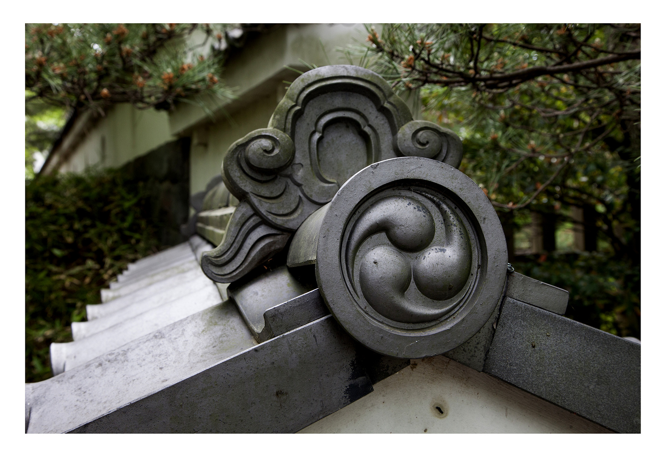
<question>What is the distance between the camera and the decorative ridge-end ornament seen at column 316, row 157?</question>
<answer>Approx. 0.585 m.</answer>
